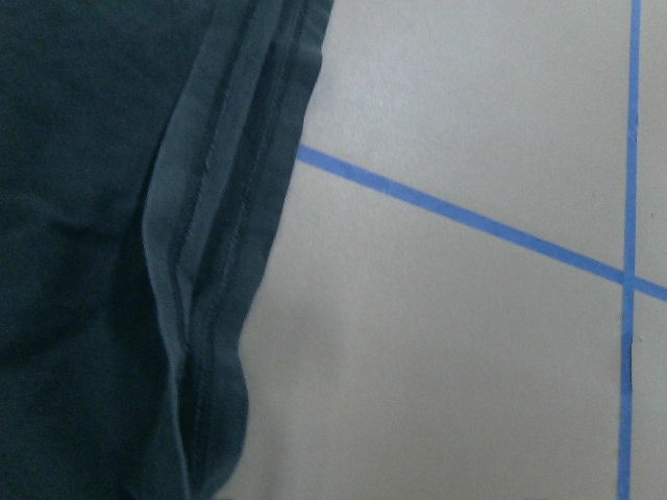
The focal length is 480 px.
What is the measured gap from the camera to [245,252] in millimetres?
238

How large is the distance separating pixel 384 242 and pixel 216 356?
110 millimetres

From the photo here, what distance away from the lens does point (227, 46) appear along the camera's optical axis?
261 millimetres

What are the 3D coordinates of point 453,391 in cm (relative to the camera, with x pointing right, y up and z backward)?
(6.5, -7.8, -26.3)

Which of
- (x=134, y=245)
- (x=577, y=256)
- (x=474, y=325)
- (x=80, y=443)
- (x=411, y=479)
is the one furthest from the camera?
(x=577, y=256)

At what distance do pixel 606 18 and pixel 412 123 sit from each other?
22.7 cm

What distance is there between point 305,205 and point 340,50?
104 mm

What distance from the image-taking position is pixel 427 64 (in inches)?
12.35

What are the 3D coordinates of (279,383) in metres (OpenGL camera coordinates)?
(-0.026, -0.065, -0.232)

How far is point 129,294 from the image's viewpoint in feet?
0.704

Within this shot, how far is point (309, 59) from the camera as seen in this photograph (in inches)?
10.92

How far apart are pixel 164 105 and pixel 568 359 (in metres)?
0.273

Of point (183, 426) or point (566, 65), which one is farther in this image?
point (566, 65)

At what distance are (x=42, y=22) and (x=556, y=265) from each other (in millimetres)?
316

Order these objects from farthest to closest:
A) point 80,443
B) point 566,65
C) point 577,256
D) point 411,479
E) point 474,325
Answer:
point 566,65
point 577,256
point 474,325
point 411,479
point 80,443

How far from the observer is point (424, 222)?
0.283m

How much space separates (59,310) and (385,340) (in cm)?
15.4

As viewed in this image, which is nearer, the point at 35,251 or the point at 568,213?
the point at 35,251

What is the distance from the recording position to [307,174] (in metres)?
0.264

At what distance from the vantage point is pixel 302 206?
25.8cm

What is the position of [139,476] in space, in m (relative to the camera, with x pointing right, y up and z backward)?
(-0.081, -0.094, -0.198)

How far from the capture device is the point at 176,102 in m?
0.243

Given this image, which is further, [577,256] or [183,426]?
[577,256]
